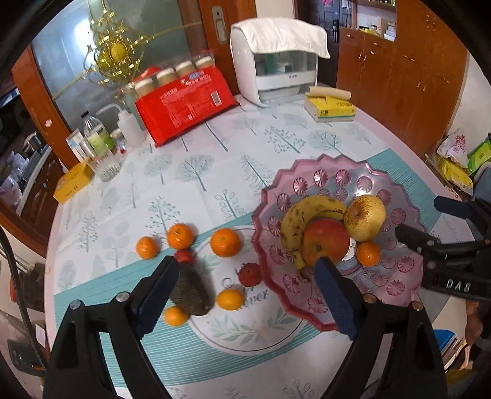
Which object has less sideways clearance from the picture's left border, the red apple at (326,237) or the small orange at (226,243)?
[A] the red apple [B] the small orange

B

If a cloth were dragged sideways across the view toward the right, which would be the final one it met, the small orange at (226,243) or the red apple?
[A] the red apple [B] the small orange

A

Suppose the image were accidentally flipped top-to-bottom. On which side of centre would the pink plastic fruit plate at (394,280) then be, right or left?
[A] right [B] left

A

